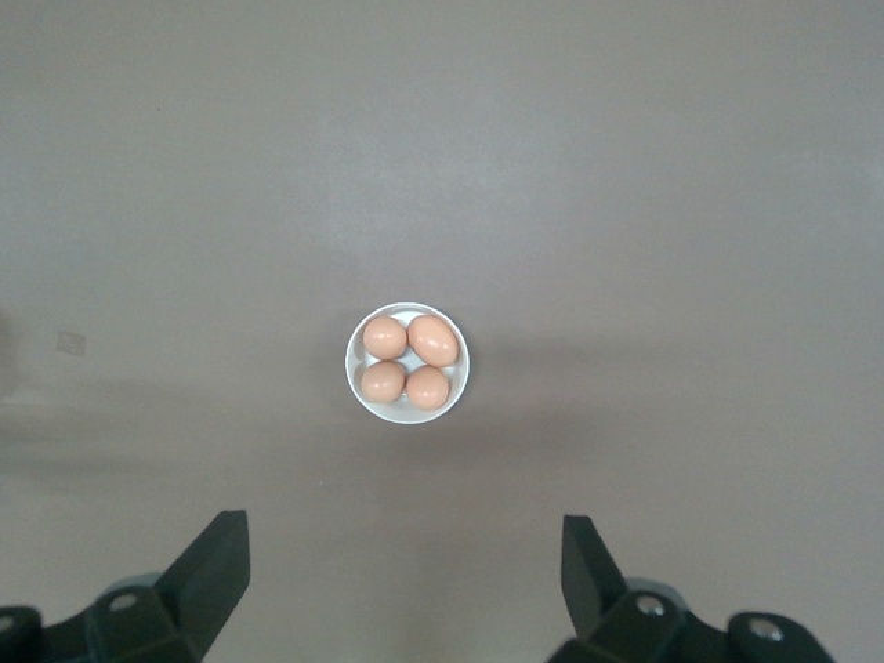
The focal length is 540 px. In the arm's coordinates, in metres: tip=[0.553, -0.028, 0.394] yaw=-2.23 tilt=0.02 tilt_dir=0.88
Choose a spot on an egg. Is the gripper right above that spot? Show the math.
Egg: at (431, 337)
Where the gripper would land: (438, 353)
Offset right in the picture: about -0.007 m
Offset up in the picture: about 0.015 m
Picture right, in the arm's axes = (cos(yaw), sin(yaw)) = (cos(-2.23), sin(-2.23)) = (-0.612, -0.790)
Picture up, in the arm's axes = (-sin(yaw), cos(yaw)) = (0.790, -0.612)
Move = offset right * picture right + offset up * picture up = -0.007 * (-0.612, -0.790) + 0.015 * (0.790, -0.612) = (0.016, -0.004) m
New position = tip + move = (0.553, -0.028) + (0.016, -0.004) = (0.569, -0.032) m
Distance to move = sqrt(0.016^2 + (-0.004)^2) = 0.016 m
Lined up (within 0.02 m)? 0.016 < 0.02, so yes
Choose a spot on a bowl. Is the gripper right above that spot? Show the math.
Bowl: at (401, 410)
Where the gripper would land: (438, 353)
Offset right in the picture: about -0.038 m
Offset up in the picture: about -0.059 m
Picture right, in the arm's axes = (cos(yaw), sin(yaw)) = (cos(-2.23), sin(-2.23)) = (-0.612, -0.790)
Picture up, in the arm's axes = (-sin(yaw), cos(yaw)) = (0.790, -0.612)
Move = offset right * picture right + offset up * picture up = -0.038 * (-0.612, -0.790) + (-0.059) * (0.790, -0.612) = (-0.023, 0.066) m
New position = tip + move = (0.553, -0.028) + (-0.023, 0.066) = (0.530, 0.038) m
Distance to move = sqrt((-0.023)^2 + 0.066^2) = 0.070 m
Lined up (within 0.02 m)? 0.070 >= 0.02, so no
